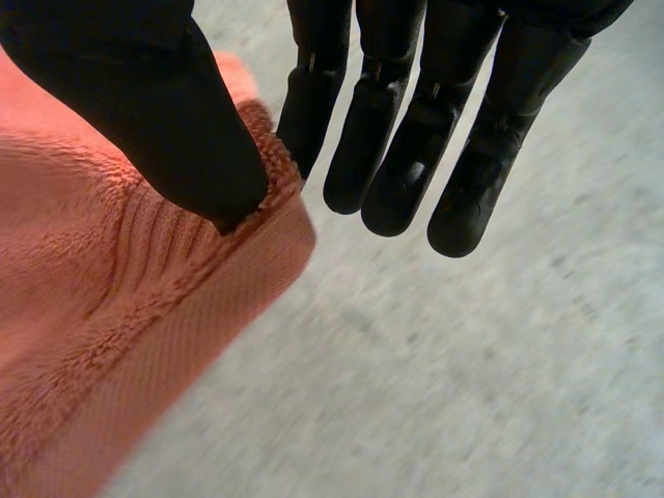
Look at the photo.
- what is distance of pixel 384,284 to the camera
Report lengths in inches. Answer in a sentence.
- In camera coordinates, pixel 384,284 has a depth of 21.7 in.
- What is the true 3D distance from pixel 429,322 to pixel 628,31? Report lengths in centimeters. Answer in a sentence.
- The distance of pixel 429,322 from pixel 628,31 is about 74.1 cm.
